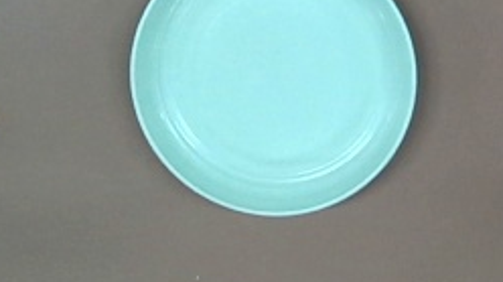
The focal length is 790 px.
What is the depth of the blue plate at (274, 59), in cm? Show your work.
Actual size ≈ 19.9 cm
Edge pixels: (130, 75), (416, 75)
Size in pixels = 416 − 130 = 286 px
Distance = focal length × actual size ÷ size in pixels = 790 × 19.9 ÷ 286 = 55.0 cm
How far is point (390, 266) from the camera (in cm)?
59.3
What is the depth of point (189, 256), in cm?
59.7
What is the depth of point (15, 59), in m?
0.57
